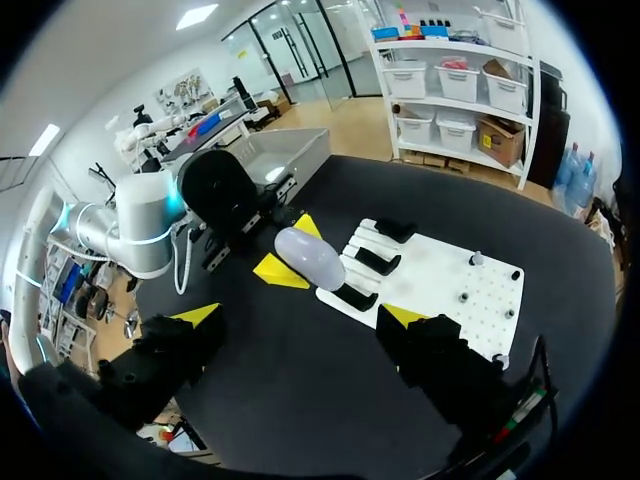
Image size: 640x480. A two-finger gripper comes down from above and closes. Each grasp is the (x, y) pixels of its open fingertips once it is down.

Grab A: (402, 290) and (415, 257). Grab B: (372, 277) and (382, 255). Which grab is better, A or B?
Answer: B

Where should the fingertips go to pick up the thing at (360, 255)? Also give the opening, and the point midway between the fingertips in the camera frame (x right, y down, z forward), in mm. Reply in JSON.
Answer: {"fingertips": [[370, 278], [384, 254]], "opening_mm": 42, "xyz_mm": [98, 46, 284]}

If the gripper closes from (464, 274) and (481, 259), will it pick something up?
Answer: Yes

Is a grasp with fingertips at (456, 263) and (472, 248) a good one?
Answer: No

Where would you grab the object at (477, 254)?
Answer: [[458, 276], [485, 256]]

